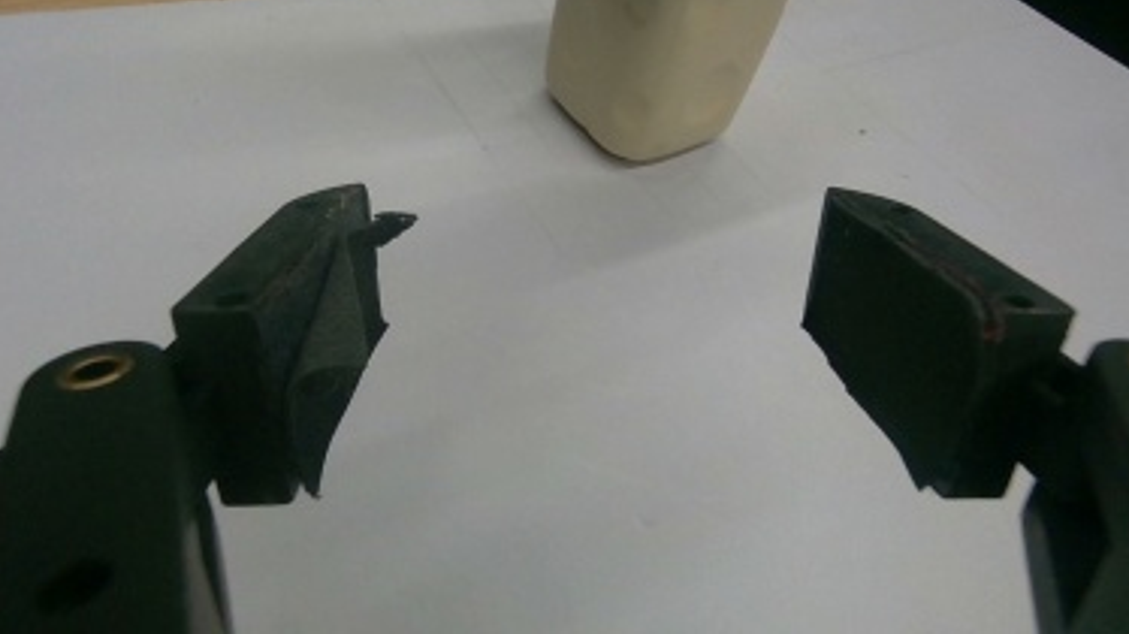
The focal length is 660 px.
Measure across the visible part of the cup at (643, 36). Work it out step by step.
True size ≈ 9.9 cm
Endpoints: (550, 36), (771, 36)
Size in pixels = 771 − 550 = 221 px
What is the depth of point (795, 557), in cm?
20.9
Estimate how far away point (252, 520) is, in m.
0.185
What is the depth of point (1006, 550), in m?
0.225
